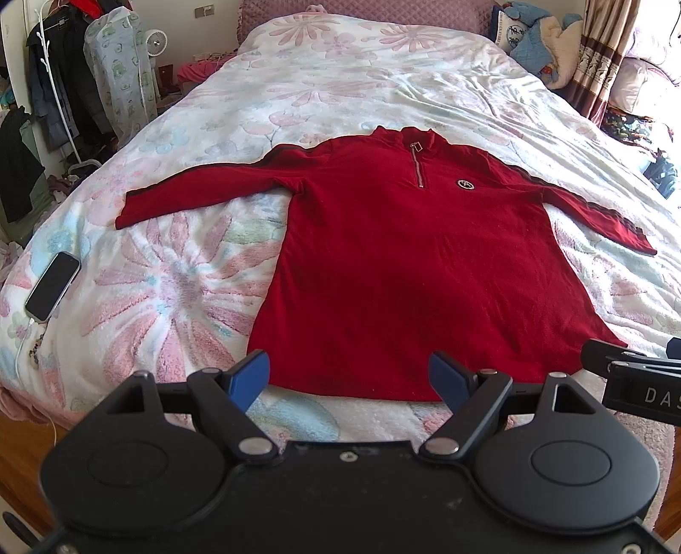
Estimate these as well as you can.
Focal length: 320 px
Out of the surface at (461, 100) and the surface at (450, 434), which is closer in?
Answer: surface at (450, 434)
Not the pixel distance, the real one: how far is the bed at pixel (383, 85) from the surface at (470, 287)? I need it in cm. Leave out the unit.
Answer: 90.7
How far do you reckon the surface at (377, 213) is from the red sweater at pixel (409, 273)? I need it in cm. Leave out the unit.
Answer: 12.5
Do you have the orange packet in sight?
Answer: no
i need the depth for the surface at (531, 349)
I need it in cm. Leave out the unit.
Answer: 31.8
